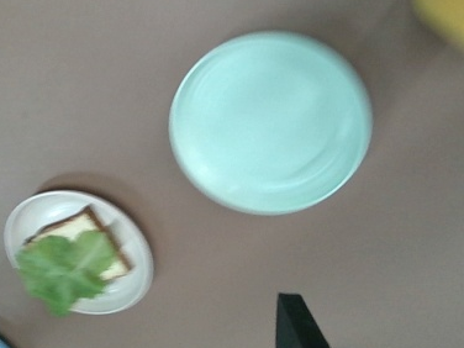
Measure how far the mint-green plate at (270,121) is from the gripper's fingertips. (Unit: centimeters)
36.7 cm.
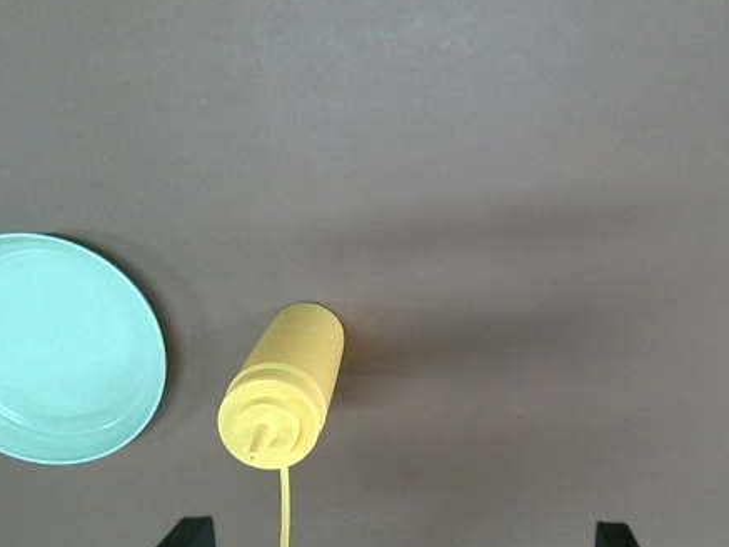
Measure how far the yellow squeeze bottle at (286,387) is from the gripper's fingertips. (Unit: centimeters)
24.1 cm.
